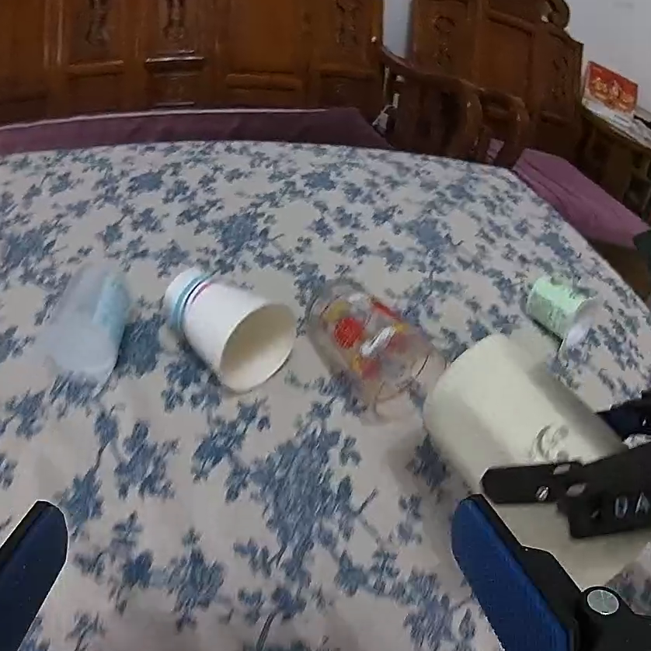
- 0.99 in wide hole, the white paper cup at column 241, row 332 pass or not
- nope
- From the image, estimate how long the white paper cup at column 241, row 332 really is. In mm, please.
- roughly 100 mm
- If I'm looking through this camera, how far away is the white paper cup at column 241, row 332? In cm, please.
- roughly 32.5 cm
